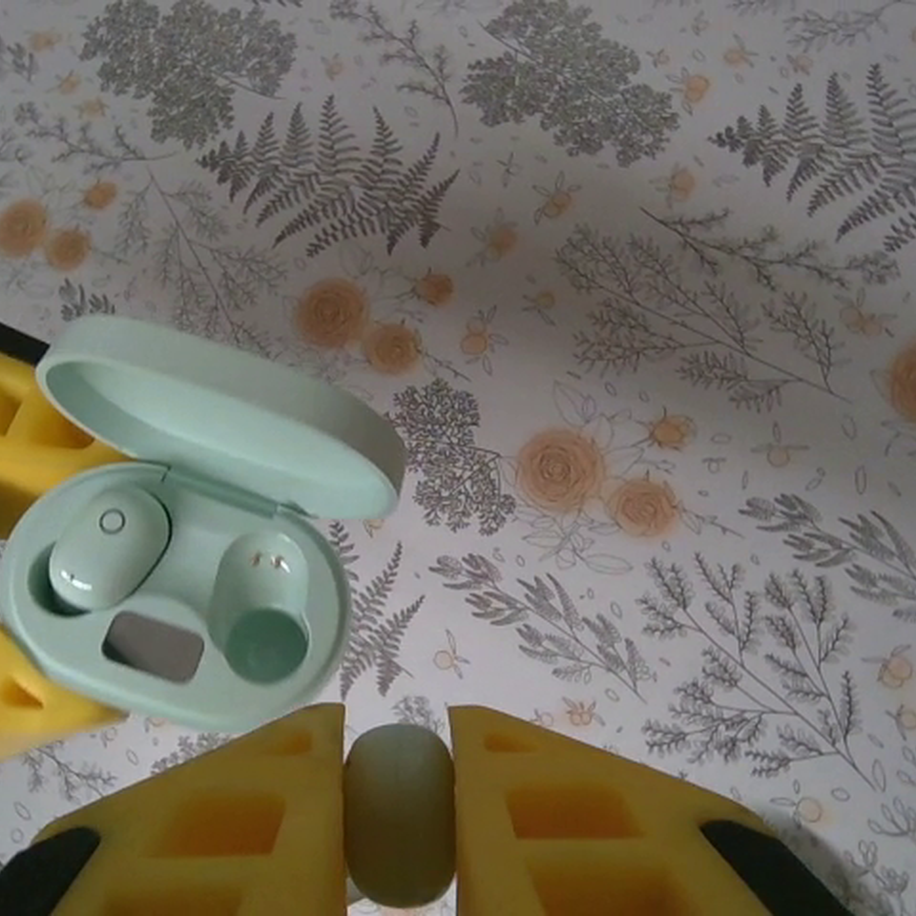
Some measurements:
Input: Does the empty socket appear somewhere other than left of the photo's centre?
Output: No.
Input: In a right-to-left scan of the image, is the case seen at <155, 659> met after or before the midpoint?
Output: After.
Input: As a diptych made by cutting this image in two, which panel shows the empty socket, left or right?
Output: Left.
